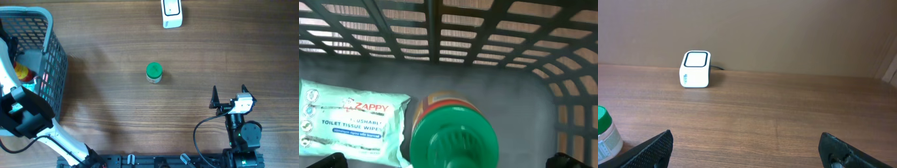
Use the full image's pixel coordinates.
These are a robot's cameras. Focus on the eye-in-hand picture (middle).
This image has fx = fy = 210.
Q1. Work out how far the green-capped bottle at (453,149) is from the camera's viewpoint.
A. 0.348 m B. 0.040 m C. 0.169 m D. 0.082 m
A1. D.

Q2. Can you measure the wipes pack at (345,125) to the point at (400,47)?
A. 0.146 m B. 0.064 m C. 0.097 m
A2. C.

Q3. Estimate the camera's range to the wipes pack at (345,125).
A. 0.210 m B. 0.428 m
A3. A.

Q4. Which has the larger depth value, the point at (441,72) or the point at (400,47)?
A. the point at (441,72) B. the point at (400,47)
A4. A.

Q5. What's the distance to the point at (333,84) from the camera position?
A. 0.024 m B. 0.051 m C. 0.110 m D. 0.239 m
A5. D.

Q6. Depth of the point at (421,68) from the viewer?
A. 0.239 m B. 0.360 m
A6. A.

